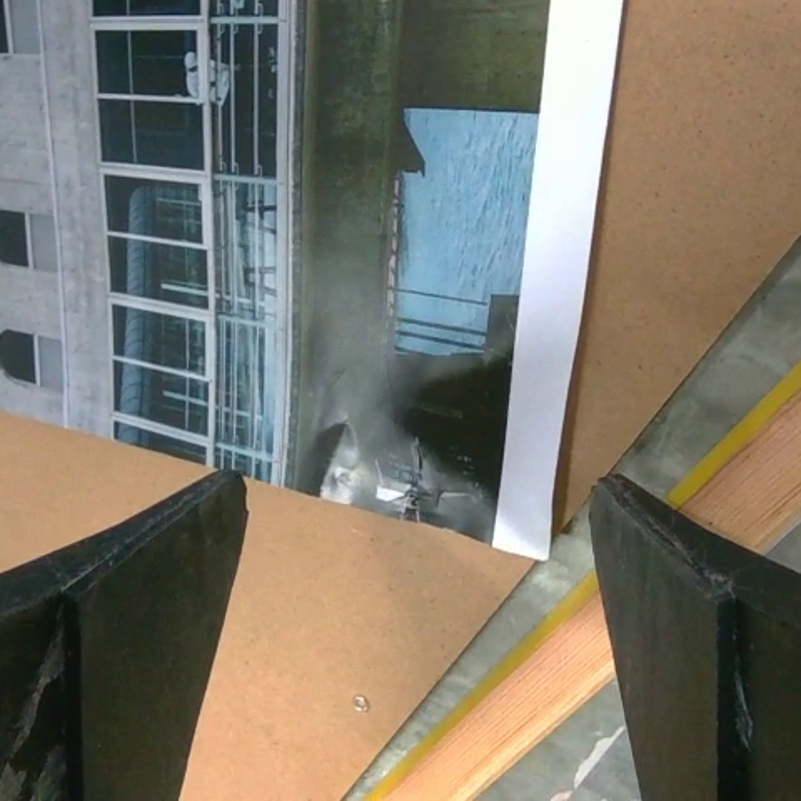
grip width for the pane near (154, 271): 16 mm
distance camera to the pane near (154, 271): 206 mm
